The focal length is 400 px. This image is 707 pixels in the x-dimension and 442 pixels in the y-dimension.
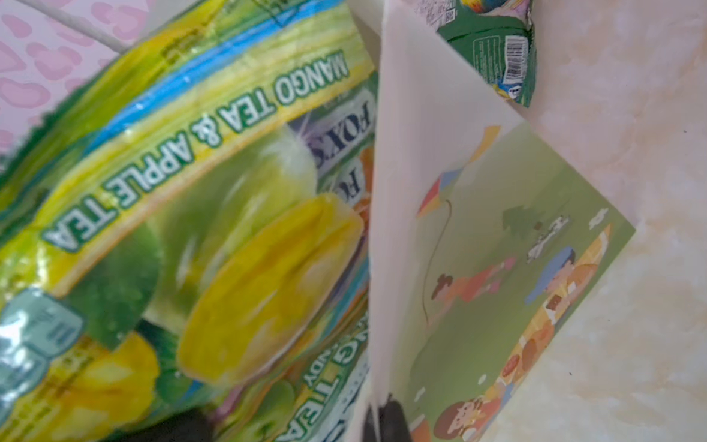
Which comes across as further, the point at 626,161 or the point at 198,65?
the point at 626,161

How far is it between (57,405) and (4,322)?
1.8 cm

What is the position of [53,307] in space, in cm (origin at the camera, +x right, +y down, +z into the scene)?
(-5.4, 1.4, 7.6)

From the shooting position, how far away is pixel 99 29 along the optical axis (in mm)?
628

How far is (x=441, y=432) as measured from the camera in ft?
0.61

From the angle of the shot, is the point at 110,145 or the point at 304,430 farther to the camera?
the point at 304,430

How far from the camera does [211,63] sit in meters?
0.08

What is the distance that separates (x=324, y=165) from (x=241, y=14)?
0.04 meters

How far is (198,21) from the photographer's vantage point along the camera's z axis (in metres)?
0.08

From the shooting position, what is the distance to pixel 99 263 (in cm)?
7.7

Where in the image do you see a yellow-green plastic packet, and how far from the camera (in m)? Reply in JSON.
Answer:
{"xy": [176, 209], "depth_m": 0.081}

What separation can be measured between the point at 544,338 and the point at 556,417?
66 millimetres

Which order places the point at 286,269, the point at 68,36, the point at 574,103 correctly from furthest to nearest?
the point at 68,36 > the point at 574,103 > the point at 286,269

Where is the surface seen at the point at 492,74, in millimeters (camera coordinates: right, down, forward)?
(109, -107, 303)

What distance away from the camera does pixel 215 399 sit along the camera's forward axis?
104 mm

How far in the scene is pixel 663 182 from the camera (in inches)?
10.25

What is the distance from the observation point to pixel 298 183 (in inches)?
3.66

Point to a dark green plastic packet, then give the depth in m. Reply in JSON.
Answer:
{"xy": [494, 21], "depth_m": 0.307}
